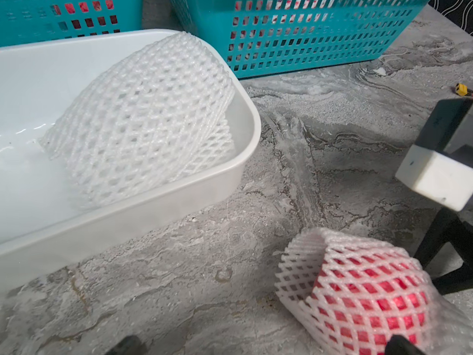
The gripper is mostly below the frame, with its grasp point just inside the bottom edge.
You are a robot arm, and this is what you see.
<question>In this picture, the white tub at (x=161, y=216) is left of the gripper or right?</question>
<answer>Left</answer>
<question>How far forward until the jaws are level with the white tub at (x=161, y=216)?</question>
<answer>10.3 cm</answer>
